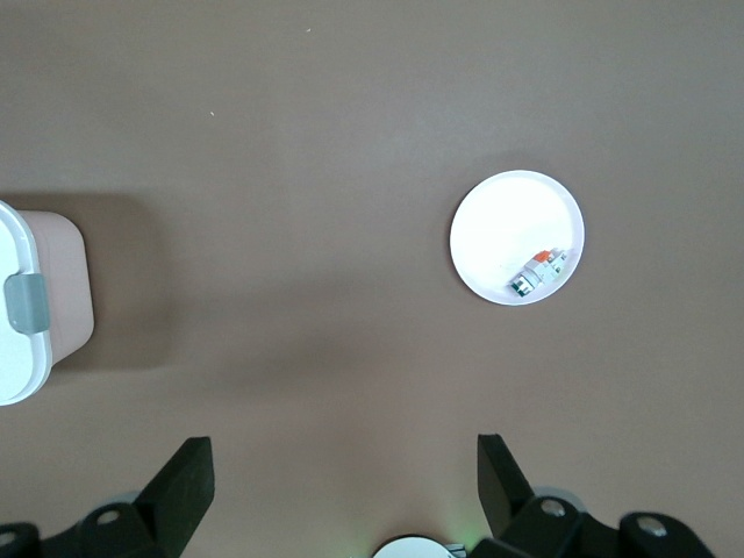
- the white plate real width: 19 centimeters
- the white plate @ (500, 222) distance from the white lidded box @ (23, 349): 60 centimeters
